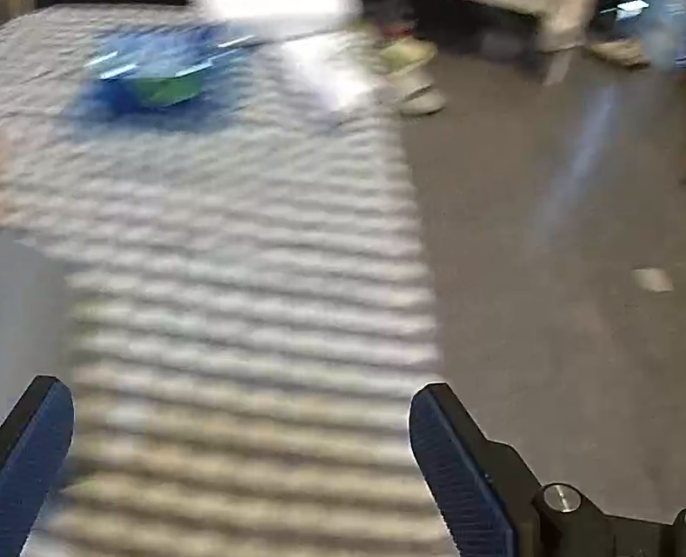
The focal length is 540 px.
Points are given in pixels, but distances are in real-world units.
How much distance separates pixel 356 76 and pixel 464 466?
38.4 centimetres

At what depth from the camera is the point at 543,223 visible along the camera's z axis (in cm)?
122.7

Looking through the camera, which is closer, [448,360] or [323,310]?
[323,310]

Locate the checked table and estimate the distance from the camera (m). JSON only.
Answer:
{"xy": [243, 319], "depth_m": 0.277}

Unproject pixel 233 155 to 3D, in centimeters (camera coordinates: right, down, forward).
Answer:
(-7.5, -8.6, 36.2)

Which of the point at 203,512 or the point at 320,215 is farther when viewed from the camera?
the point at 320,215

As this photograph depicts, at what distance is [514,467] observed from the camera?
0.088 m

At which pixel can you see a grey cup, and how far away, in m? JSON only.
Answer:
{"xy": [1, 333], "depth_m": 0.176}

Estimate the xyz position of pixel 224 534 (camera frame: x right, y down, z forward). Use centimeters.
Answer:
(-4.5, 10.9, 20.4)

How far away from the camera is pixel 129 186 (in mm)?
325

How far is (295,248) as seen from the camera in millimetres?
316

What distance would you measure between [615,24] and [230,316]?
3.183 meters

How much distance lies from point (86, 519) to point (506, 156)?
137.5 cm

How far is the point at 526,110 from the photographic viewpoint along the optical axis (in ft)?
5.186

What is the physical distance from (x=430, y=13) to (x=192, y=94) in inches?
72.68

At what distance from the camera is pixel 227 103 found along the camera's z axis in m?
0.372

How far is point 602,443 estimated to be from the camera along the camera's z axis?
34.34 inches

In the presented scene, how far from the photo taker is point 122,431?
22.3 centimetres

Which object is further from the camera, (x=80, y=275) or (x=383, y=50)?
(x=383, y=50)
